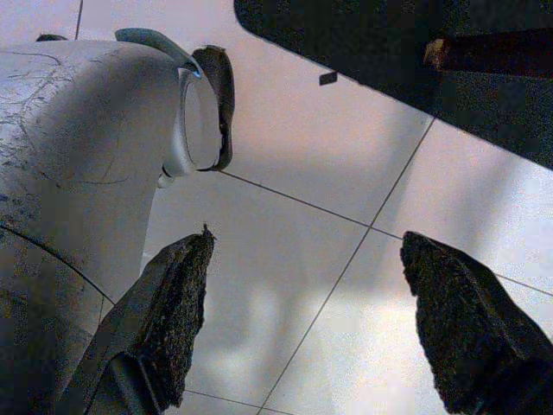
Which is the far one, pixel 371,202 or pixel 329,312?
pixel 329,312
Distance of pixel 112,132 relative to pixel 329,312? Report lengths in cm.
71 centimeters
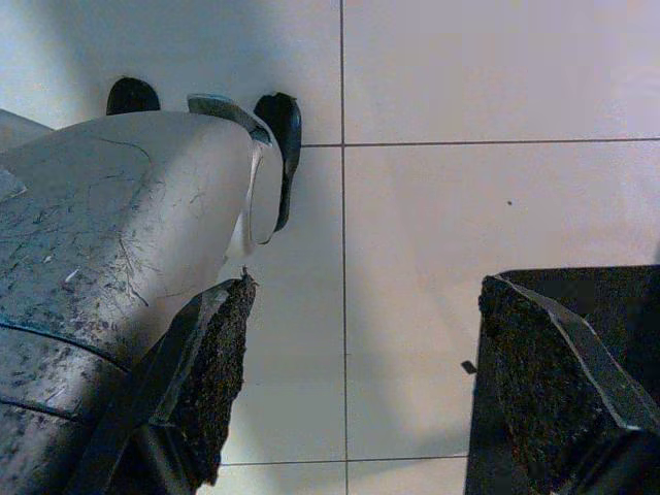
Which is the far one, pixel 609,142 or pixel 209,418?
pixel 609,142
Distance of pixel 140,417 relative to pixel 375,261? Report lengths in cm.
61 centimeters
